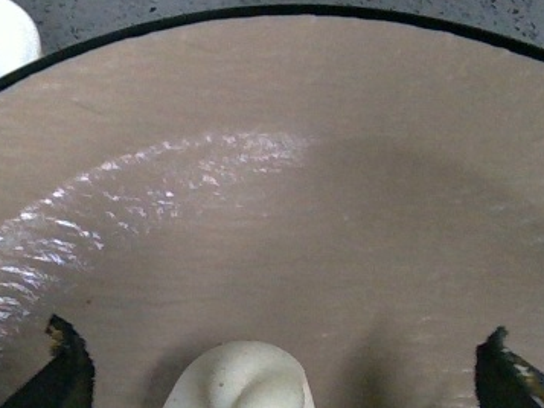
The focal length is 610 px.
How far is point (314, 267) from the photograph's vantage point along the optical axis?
0.137m

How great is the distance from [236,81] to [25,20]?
4.06 inches

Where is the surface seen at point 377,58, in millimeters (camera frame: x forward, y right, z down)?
(142, 24, -33)

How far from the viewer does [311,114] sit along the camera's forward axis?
14.5 centimetres

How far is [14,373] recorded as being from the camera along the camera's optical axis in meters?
0.126

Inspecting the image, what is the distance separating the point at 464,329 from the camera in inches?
5.04

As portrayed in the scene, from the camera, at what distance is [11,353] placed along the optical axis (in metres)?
0.127

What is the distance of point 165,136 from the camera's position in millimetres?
145

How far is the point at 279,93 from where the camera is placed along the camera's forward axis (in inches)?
5.73

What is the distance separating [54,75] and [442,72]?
0.088 m

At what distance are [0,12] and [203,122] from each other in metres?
0.115

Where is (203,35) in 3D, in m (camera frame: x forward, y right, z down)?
(0.144, -0.016, -0.040)

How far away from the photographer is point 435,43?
0.458 ft

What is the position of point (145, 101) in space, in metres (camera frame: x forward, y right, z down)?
(0.143, -0.030, -0.024)

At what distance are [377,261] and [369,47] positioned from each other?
4.8 centimetres

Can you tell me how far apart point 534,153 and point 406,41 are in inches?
1.44

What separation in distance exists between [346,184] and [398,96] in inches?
0.90

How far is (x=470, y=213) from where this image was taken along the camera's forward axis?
136mm
